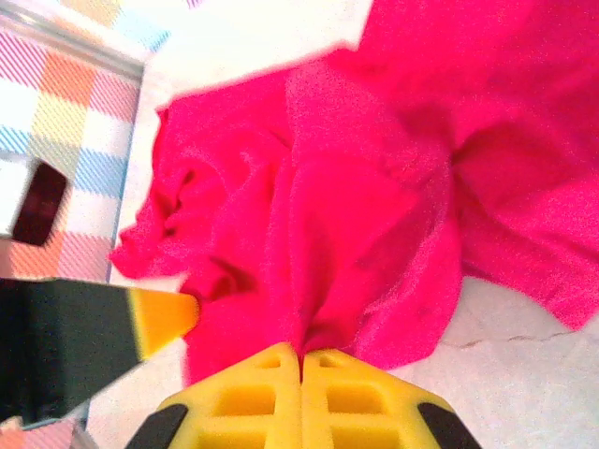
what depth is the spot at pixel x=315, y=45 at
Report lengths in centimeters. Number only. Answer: 32.3
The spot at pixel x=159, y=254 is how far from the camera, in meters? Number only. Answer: 0.448
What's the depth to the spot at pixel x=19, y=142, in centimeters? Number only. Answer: 67.6
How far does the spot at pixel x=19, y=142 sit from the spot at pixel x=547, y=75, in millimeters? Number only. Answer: 812
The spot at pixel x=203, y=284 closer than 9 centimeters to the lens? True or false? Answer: false
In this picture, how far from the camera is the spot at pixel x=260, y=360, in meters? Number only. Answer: 0.080
